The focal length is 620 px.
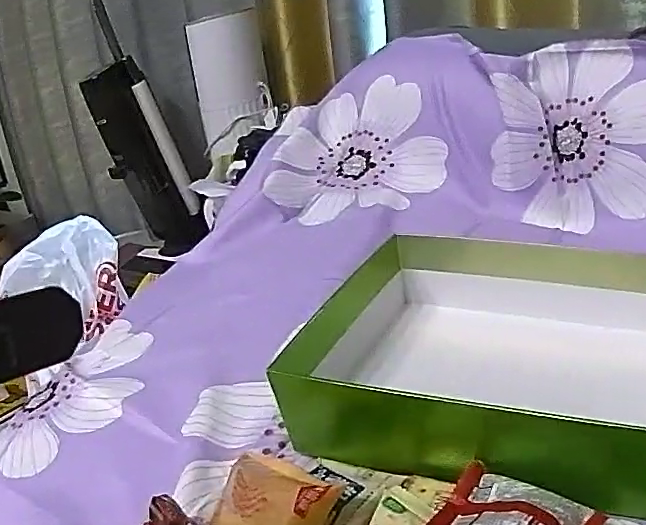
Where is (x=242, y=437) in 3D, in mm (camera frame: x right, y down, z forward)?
(-63, 126, 442)

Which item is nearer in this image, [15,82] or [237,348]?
[237,348]

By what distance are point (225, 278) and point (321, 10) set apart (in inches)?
33.91

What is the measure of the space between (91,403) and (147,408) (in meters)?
0.068

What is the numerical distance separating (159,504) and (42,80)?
2147 mm

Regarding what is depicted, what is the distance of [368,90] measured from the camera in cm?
82.7

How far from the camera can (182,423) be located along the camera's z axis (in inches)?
18.38

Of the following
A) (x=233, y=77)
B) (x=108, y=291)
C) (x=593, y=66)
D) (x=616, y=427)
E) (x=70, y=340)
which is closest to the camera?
(x=70, y=340)

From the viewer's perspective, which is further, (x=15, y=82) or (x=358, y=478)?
(x=15, y=82)

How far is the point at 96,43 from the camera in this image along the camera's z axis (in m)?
1.800

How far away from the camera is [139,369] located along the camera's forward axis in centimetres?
55.0

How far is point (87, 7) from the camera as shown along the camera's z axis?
1.760 meters

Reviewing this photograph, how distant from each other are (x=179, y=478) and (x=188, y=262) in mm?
355

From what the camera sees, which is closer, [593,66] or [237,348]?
[237,348]

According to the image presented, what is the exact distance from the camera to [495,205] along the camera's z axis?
28.43 inches

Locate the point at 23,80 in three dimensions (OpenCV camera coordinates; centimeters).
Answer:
(-119.6, -72.9, 211.8)

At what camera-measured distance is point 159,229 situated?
1.644 meters

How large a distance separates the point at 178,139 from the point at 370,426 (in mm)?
1521

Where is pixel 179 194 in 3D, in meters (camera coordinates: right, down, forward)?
(-0.388, -0.187, 1.612)

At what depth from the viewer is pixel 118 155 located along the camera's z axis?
1.505 m

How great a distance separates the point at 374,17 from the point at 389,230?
2.322ft

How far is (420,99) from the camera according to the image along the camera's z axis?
77.1cm

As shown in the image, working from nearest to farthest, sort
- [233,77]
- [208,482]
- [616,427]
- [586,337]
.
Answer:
[616,427], [208,482], [586,337], [233,77]
